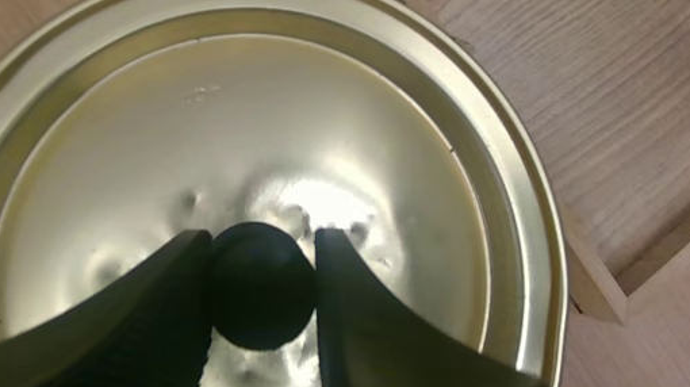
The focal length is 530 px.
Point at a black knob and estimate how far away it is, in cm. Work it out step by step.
Position in the image: (261, 287)
Endpoints: (263, 223), (263, 351)
Span in the image = 351 − 223 = 128 px
Physical span ≈ 2.8 cm
Depth = focal length × physical span / span in the image = 530 × 2.8 / 128 = 11.6 cm
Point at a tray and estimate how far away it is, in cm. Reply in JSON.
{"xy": [635, 53], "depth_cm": 24.2}
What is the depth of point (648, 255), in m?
0.224
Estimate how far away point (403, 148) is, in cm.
15.2
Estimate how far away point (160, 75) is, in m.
0.147
